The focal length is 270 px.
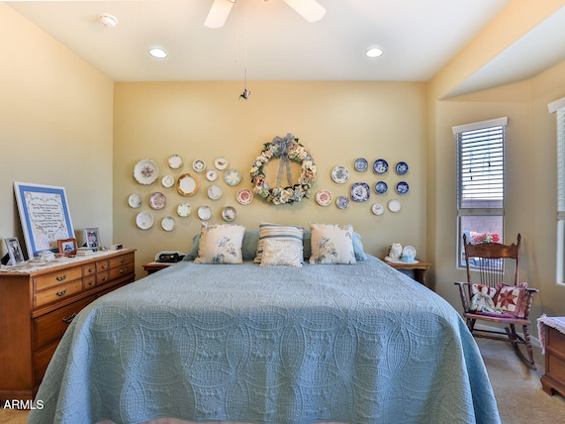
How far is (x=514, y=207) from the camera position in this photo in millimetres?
2668

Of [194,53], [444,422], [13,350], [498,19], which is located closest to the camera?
[444,422]

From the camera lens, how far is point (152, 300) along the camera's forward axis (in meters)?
1.47

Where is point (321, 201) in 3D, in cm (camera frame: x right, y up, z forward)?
(46, 12, 317)

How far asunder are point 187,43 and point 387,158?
2.39 metres

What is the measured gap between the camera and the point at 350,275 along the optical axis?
6.77 ft

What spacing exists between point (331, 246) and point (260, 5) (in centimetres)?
202

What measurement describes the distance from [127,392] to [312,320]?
972 millimetres

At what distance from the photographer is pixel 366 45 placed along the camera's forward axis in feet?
8.09

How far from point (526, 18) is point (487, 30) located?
37 centimetres

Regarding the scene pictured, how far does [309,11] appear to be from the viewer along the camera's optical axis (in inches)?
68.3

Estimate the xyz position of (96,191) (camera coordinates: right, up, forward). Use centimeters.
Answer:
(-204, 22, 303)

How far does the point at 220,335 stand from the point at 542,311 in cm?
292

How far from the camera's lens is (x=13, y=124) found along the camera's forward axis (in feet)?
7.01

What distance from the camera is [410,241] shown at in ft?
10.4

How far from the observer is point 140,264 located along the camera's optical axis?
3.29 metres

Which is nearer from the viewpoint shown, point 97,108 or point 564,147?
point 564,147

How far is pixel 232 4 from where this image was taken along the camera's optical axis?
1768 mm

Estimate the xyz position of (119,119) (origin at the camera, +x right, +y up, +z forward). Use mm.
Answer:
(-1940, 1102, 3287)

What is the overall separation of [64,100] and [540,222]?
4.60m

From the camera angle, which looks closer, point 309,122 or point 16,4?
point 16,4

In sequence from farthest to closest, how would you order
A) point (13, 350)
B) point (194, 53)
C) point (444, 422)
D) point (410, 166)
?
point (410, 166) > point (194, 53) > point (13, 350) > point (444, 422)
